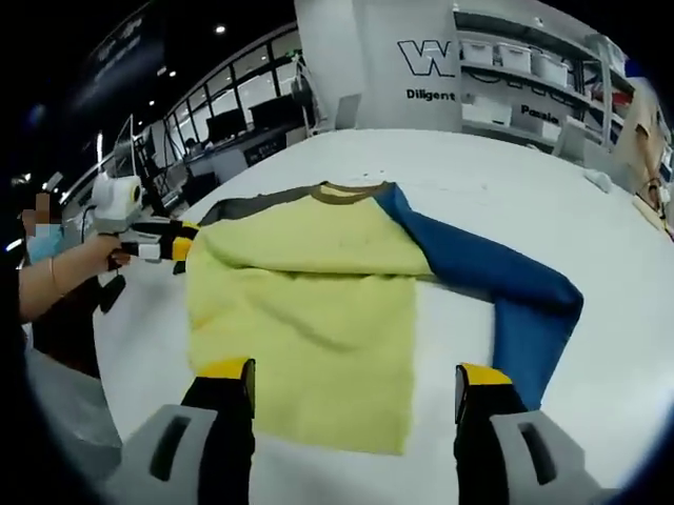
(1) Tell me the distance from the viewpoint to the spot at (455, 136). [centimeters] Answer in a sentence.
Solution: From the viewpoint of this photo, the spot at (455, 136) is 67.2 centimeters away.
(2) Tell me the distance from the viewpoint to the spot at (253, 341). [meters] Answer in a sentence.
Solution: Looking through the camera, the spot at (253, 341) is about 0.177 meters away.
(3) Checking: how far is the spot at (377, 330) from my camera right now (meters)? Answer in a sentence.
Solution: The distance between the lens and the spot at (377, 330) is 0.169 meters.
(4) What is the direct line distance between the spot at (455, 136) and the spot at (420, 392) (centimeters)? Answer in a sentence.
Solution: In the real scene, the spot at (455, 136) and the spot at (420, 392) are separated by 86.4 centimeters, point to point.
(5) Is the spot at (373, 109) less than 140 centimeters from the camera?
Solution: Nope.
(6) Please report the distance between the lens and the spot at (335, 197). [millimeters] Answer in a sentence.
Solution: Seen from the camera, the spot at (335, 197) lies at a depth of 349 millimeters.
